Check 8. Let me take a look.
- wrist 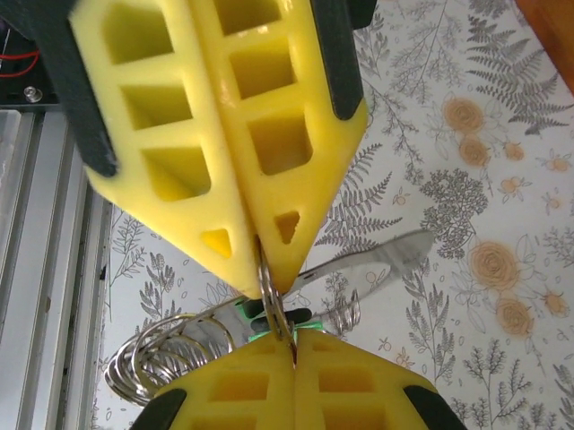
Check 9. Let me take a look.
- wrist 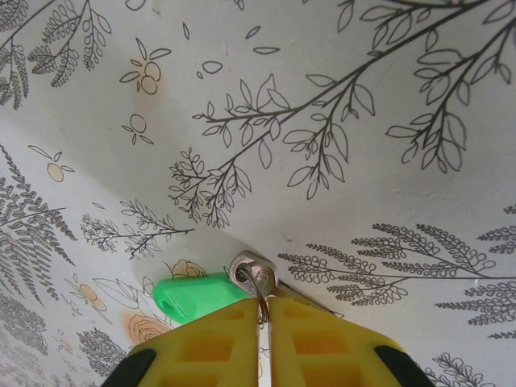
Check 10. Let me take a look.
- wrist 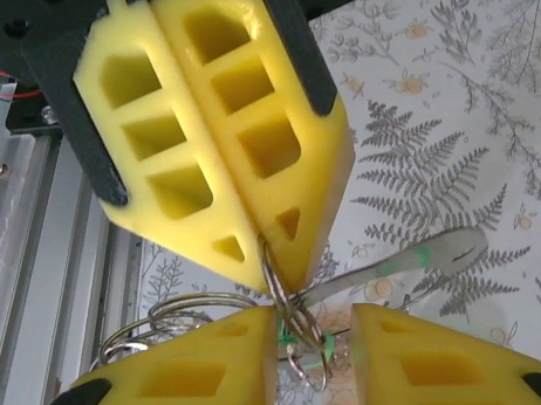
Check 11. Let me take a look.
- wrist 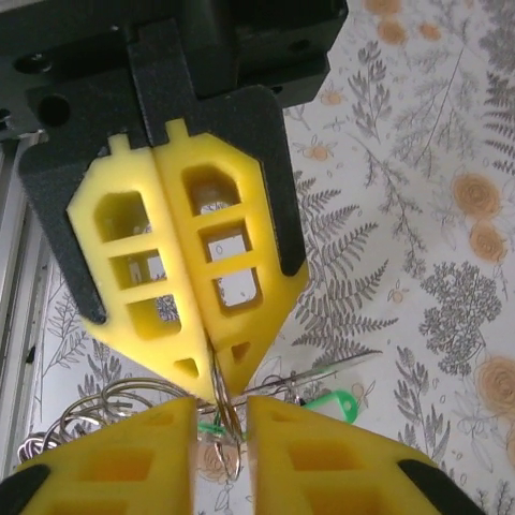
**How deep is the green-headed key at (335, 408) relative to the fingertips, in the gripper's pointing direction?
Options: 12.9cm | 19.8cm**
12.9cm

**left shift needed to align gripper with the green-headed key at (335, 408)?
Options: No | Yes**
No

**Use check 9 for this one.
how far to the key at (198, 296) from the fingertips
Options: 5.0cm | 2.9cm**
2.9cm

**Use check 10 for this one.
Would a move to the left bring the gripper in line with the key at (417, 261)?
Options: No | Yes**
No

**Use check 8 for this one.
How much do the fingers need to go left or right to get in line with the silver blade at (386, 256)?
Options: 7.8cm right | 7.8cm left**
7.8cm right

